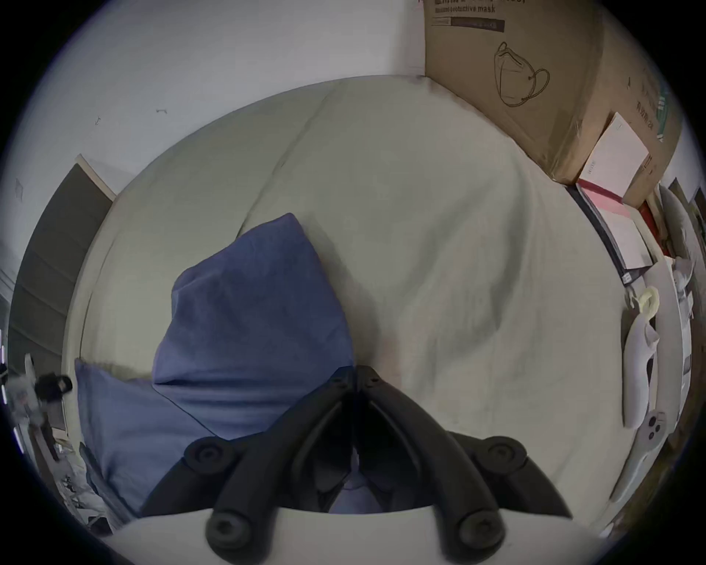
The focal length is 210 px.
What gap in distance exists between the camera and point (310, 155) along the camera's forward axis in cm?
22.2

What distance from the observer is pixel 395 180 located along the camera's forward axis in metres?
0.18

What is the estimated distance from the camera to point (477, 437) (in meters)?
0.09

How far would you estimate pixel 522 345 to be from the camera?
0.11 m

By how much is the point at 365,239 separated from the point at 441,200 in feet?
0.27

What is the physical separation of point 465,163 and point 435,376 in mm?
221

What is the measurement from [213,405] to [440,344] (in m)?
0.17

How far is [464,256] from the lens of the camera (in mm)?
142

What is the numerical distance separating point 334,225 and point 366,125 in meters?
0.20

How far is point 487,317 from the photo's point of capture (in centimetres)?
12.1

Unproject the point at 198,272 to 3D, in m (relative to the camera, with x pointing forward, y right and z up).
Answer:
(0.163, -0.147, 0.010)

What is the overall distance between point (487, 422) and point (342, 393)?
0.10 metres

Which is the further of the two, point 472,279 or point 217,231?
point 217,231

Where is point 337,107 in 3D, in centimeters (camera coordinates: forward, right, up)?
(29.6, -2.9, 32.1)

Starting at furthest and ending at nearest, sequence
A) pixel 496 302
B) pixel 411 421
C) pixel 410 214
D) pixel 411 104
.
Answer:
pixel 411 104
pixel 410 214
pixel 496 302
pixel 411 421

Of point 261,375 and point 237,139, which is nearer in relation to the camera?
point 261,375

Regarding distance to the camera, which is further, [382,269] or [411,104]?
[411,104]

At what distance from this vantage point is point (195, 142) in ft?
1.27

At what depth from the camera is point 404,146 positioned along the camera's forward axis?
211mm

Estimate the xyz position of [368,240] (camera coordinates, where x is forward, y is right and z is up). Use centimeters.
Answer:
(15.7, 1.2, 3.2)

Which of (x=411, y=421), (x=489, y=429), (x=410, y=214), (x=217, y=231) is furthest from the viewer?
(x=217, y=231)

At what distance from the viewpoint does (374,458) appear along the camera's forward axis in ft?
0.23

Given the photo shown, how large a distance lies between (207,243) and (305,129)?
22.7 cm
